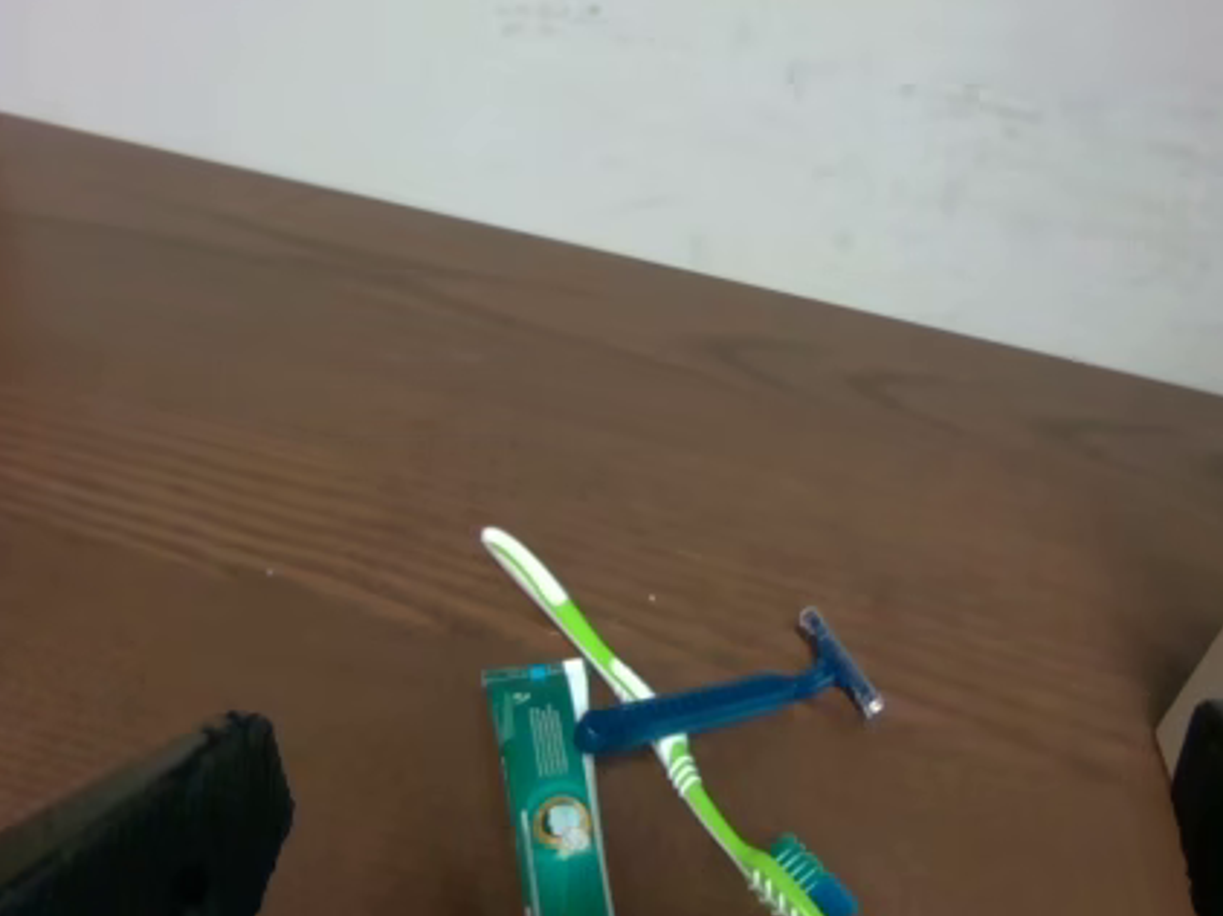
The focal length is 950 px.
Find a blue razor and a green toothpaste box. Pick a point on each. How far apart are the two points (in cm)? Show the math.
Blue razor: pixel (627, 726), depth ≈ 28.6 cm
Green toothpaste box: pixel (537, 694), depth ≈ 29.4 cm
Gap across the image ≈ 3.0 cm
Depth gap = 29.4 - 28.6 = 0.8 cm
Straight-line distance = √(gap across the image² + depth gap²) = √(3.0² + 0.8²) = 3.1 cm
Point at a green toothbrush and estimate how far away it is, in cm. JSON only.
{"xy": [781, 871], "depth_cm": 26.0}
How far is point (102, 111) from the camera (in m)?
0.622
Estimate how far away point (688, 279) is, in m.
0.611
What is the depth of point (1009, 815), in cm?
30.2
